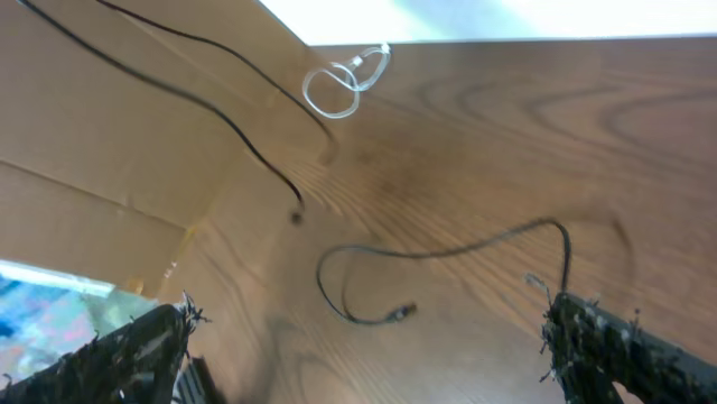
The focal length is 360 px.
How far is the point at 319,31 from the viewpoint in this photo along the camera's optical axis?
0.882m

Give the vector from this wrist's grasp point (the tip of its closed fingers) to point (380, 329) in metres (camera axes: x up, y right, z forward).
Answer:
(-0.133, 0.033, 0.379)

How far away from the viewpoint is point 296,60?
1007 mm

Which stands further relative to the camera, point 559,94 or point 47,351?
point 47,351

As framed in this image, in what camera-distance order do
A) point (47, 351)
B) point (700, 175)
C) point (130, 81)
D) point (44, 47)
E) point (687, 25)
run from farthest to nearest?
point (47, 351) > point (130, 81) > point (44, 47) > point (687, 25) > point (700, 175)

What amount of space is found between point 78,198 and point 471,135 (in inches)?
33.81

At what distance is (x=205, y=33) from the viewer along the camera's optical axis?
85.7cm

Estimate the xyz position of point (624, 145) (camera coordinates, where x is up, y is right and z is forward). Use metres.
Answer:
(0.056, 0.278, 0.371)

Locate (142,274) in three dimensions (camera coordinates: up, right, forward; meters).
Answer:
(-0.198, -0.567, 0.965)

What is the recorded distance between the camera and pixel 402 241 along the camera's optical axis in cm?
50.9

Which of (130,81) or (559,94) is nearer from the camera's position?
(559,94)

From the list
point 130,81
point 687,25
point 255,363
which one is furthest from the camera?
point 130,81

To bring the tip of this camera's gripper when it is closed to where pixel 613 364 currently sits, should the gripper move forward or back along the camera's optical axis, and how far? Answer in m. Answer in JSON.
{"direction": "back", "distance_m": 0.024}

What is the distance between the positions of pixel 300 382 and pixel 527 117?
1.568ft

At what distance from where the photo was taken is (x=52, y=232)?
817mm

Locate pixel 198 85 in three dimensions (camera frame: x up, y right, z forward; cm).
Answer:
(28.1, -38.4, 88.9)

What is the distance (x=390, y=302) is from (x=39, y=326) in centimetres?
91.8

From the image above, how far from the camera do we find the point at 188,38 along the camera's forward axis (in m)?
0.841

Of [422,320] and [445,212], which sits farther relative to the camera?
[445,212]

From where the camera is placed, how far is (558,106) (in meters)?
0.437

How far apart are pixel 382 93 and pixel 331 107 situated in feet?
0.480

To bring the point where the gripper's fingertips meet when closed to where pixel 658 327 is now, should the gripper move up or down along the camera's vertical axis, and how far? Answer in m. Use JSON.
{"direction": "down", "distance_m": 0.070}

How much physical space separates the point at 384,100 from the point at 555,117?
1.017 ft

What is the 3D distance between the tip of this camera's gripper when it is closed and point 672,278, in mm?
342

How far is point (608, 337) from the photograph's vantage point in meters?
0.071

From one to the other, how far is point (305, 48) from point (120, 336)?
3.391ft

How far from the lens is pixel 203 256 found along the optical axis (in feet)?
2.916
